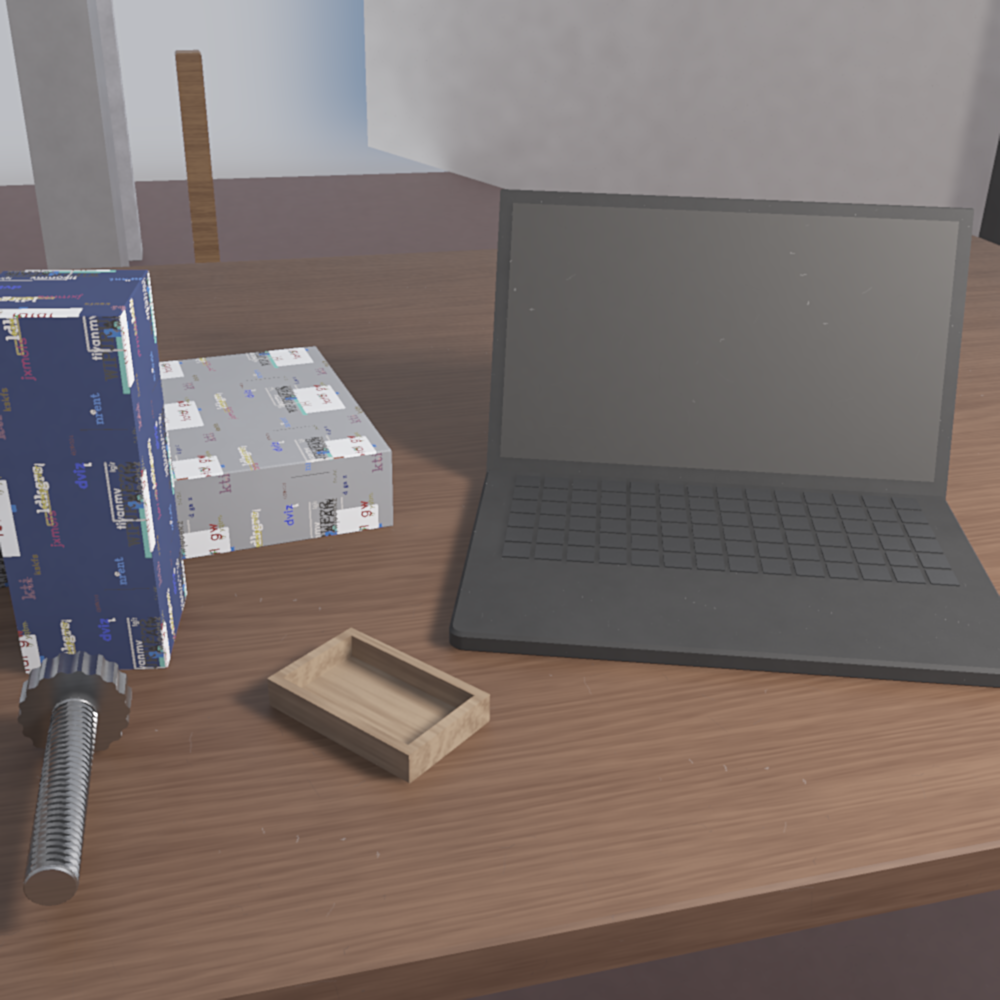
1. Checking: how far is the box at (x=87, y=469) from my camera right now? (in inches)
around 21.3 inches
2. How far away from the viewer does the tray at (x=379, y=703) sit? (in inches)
around 22.4 inches
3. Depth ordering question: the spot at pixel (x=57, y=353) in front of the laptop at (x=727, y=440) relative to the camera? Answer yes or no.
yes
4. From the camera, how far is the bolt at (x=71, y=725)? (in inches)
around 19.7 inches
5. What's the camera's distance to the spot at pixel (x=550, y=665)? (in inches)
around 23.9 inches
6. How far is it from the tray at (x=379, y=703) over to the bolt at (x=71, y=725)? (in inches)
around 5.6 inches
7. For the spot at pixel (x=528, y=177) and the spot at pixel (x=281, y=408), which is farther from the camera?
the spot at pixel (x=528, y=177)
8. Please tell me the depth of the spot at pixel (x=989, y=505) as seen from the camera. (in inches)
around 30.9 inches
